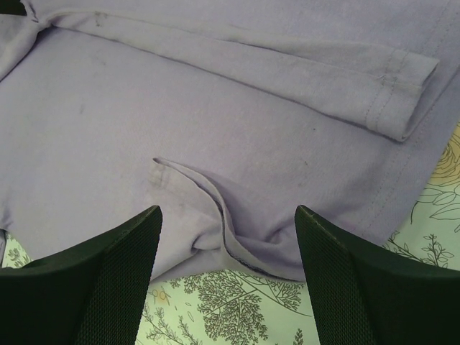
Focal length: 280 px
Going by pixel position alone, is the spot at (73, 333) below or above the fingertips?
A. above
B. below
B.
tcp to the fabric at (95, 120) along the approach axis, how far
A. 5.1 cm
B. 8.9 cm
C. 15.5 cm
C.
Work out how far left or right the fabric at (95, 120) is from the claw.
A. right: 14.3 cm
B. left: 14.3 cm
B.
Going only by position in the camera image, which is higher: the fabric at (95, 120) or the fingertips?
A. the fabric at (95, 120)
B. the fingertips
A.
